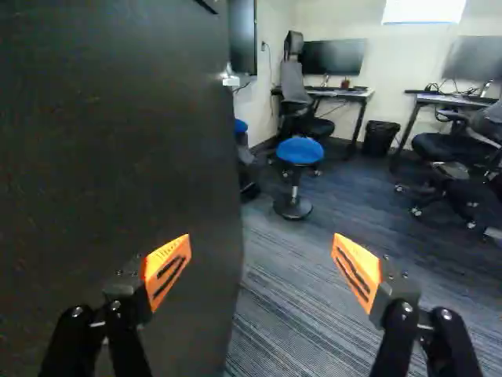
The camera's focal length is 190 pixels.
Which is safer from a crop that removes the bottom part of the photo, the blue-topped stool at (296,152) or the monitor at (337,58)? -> The monitor.
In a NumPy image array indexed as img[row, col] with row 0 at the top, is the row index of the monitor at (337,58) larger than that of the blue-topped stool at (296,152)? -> No.
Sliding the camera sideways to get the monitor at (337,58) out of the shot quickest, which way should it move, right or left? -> Left.
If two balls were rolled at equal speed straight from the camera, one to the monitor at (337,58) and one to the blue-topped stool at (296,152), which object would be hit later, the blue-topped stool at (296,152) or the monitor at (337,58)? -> The monitor.
